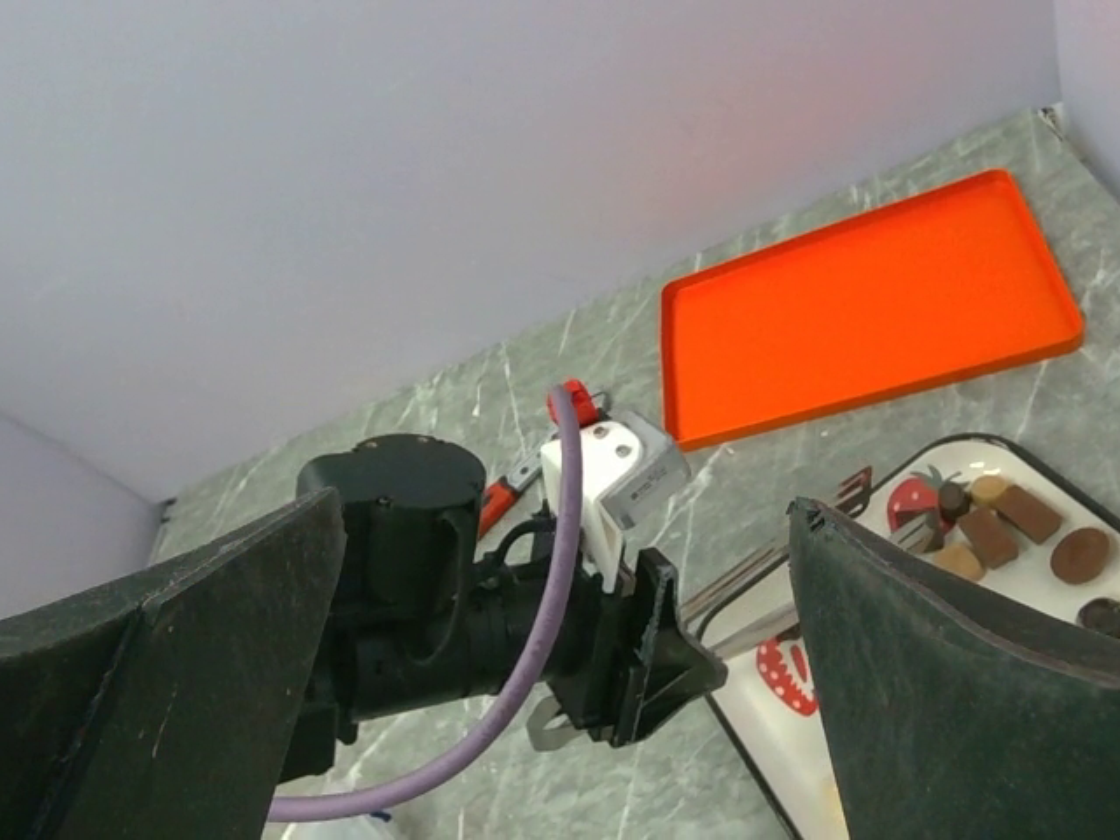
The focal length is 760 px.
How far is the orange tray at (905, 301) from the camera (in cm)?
61.6
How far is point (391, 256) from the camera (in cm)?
78.5
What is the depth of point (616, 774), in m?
0.522
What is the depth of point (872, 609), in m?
0.103
